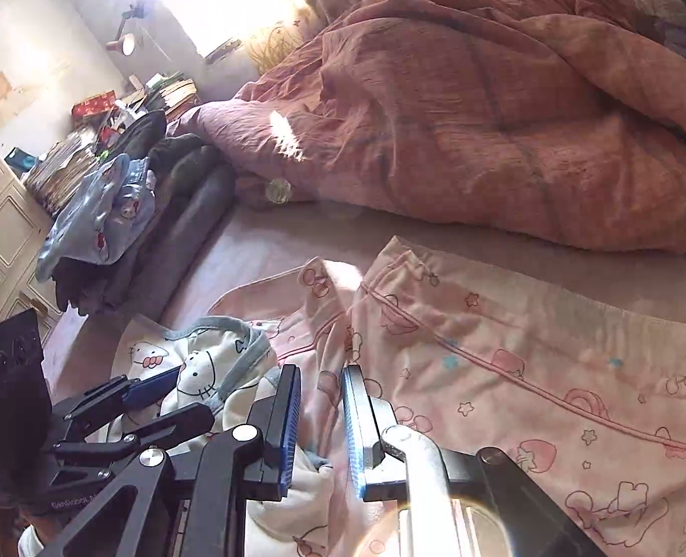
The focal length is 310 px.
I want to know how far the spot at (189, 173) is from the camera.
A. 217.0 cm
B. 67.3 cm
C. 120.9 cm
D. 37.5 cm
D.
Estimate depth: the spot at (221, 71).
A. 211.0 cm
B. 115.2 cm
B.
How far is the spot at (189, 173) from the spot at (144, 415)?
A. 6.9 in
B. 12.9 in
B.
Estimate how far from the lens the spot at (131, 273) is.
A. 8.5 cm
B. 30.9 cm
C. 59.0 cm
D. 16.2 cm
B.
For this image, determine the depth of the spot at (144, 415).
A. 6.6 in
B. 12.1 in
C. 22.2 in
A.
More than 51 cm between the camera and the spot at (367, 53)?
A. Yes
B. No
B.
